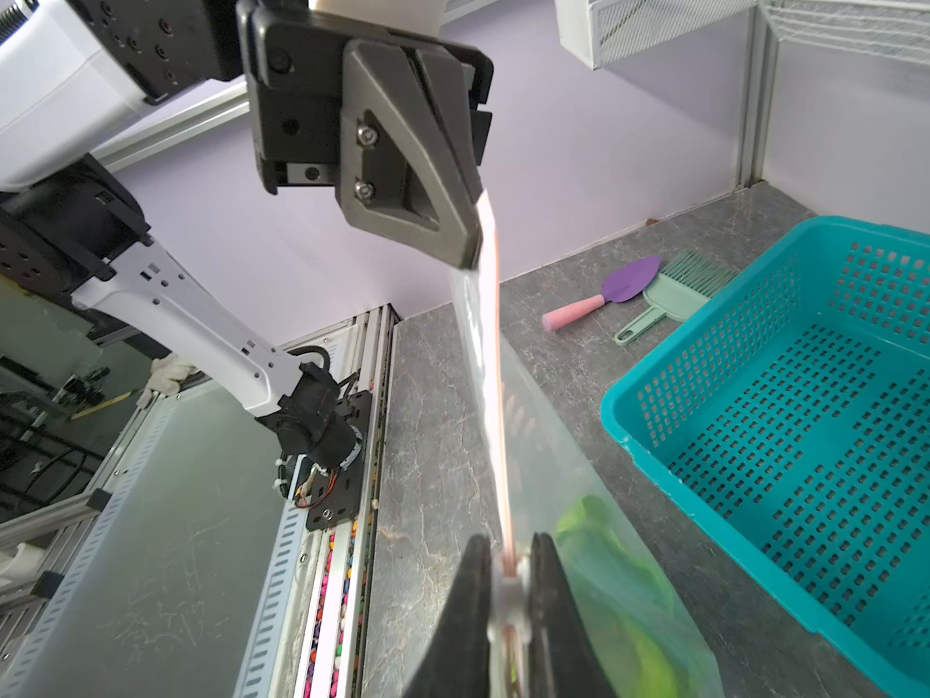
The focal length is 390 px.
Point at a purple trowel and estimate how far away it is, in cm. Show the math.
Location: (629, 280)
Edges: (548, 330), (660, 262)
Apparent size = √((660 - 548)² + (330 - 262)²) = 131 px
Actual size ≈ 20.8 cm
Depth = focal length × actual size / apparent size = 390 × 20.8 / 131 = 61.9 cm
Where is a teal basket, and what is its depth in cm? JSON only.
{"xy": [839, 417], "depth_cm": 39.0}
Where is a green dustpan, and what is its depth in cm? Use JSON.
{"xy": [691, 280], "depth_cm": 57.9}
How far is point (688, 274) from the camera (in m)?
0.59
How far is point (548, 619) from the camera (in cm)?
6.8
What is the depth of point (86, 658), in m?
0.49
